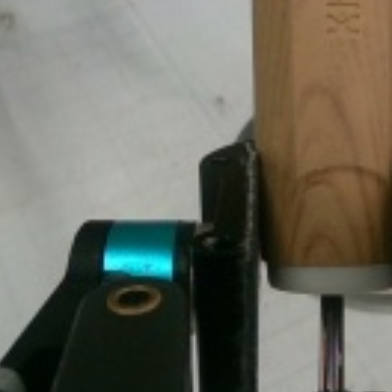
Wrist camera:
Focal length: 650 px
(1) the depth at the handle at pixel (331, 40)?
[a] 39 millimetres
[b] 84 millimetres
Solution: b
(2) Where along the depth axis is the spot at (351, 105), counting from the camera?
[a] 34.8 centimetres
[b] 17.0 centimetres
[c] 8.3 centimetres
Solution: c
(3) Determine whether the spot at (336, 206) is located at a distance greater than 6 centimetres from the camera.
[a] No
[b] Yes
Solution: b
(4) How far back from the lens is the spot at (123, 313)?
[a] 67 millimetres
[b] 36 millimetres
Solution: a
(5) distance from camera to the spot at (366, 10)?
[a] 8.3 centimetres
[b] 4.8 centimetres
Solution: a
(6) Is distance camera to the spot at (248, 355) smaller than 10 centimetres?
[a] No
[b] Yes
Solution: b
